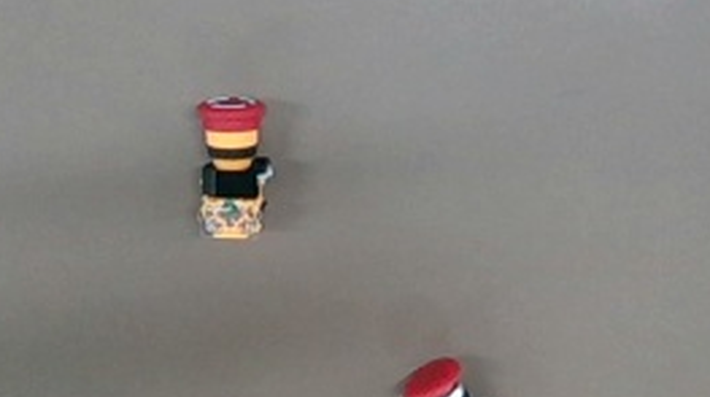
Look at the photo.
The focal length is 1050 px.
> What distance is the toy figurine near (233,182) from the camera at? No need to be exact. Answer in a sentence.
Seen from the camera, the toy figurine near (233,182) lies at a depth of 0.59 metres.
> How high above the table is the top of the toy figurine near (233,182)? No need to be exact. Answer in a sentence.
Measured up from the table, the highest point of the toy figurine near (233,182) is at 0.03 metres.
